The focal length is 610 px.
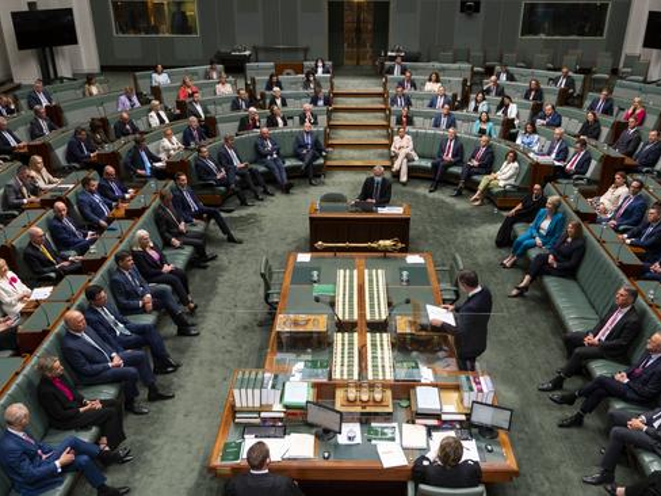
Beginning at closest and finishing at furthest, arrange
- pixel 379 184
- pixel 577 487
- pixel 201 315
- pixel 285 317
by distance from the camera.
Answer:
pixel 577 487
pixel 285 317
pixel 201 315
pixel 379 184

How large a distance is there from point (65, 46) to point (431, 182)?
12.4 m

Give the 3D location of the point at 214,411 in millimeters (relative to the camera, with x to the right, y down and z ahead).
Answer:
(-1099, 1552, 5813)

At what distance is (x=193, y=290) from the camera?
26.4ft

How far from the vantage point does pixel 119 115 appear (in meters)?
12.1

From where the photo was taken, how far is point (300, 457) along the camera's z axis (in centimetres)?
437

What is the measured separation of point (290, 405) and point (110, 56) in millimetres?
18747

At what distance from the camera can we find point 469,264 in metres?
8.61

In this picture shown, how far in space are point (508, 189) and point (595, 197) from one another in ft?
4.58

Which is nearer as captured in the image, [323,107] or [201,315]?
[201,315]

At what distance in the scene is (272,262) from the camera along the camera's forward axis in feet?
28.7

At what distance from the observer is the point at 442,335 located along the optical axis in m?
5.54

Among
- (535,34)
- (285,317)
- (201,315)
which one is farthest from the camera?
(535,34)

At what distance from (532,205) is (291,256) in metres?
3.70

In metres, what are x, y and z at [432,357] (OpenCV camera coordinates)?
(0.92, 0.98, 5.44)

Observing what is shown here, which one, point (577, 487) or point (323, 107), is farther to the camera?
point (323, 107)

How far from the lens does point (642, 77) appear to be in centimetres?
1725

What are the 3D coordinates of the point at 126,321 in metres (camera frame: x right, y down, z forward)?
(-2.10, 0.76, 6.35)

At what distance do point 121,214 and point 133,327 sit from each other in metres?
2.74

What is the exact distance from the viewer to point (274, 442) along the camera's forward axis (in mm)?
4506

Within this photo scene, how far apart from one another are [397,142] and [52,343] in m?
7.99

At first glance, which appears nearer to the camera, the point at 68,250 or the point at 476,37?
the point at 68,250

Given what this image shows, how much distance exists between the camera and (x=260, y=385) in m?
4.82
